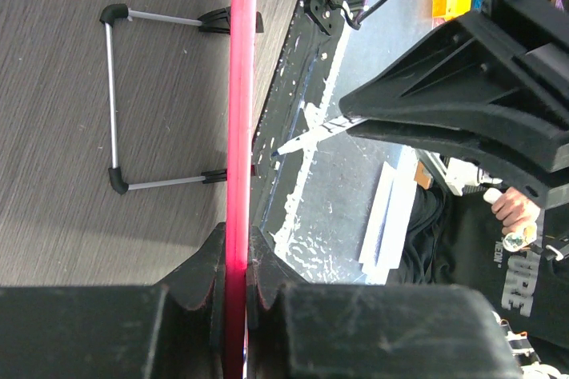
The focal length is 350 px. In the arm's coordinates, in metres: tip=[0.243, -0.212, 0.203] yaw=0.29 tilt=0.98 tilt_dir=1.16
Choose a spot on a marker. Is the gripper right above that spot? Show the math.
Marker: pixel (341, 123)
Where the gripper would land: (76, 180)
Offset right in the image ≈ 0.112 m
Offset up in the image ≈ 0.046 m
Image right, in the arm's axes = (cos(yaw), sin(yaw)) = (cos(0.29), sin(0.29)) = (0.958, 0.286)
Image up, in the arm's axes = (-sin(yaw), cos(yaw)) = (-0.286, 0.958)
Move = offset right × image right + offset up × image up = 0.112 × (0.958, 0.286) + 0.046 × (-0.286, 0.958) = (0.094, 0.076) m
New position = tip + move = (0.243, -0.212) + (0.094, 0.076) = (0.337, -0.136) m
Length of the move = √(0.094² + 0.076²) = 0.121 m
Lined up (within 0.02 m)? 0.121 ≥ 0.02, so no
